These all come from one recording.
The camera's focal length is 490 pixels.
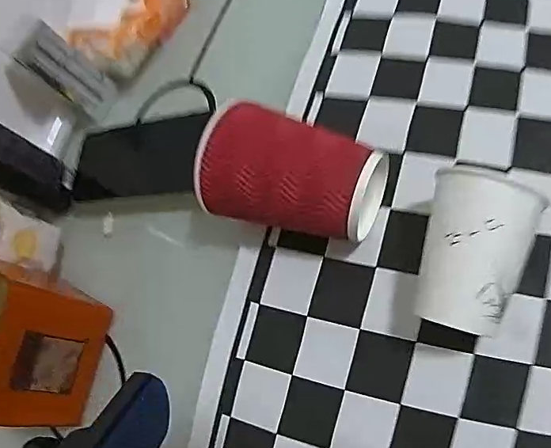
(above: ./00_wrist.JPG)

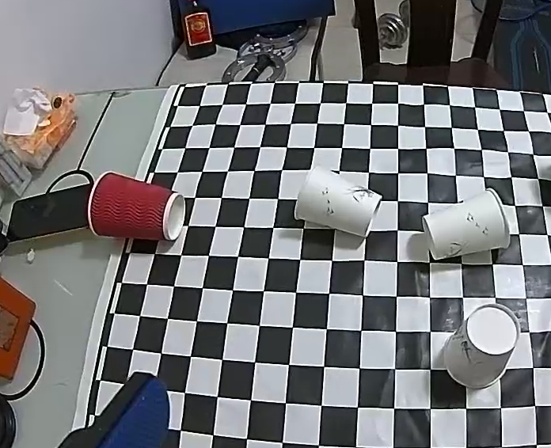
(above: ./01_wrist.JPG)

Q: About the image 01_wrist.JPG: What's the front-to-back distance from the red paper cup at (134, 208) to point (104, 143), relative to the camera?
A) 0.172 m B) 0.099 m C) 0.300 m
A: A
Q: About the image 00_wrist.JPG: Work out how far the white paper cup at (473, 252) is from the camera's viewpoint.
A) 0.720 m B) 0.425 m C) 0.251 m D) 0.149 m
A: C
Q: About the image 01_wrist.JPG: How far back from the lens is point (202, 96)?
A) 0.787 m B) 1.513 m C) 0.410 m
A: A
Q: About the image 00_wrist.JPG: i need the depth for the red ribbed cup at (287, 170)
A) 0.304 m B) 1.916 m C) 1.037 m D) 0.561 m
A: A
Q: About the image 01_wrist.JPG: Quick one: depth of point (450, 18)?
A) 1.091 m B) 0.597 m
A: A
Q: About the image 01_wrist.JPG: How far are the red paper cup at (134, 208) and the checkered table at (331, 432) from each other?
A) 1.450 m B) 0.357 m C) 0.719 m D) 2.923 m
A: B
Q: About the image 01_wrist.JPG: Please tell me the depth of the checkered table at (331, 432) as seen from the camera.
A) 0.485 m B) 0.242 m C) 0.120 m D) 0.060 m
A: A
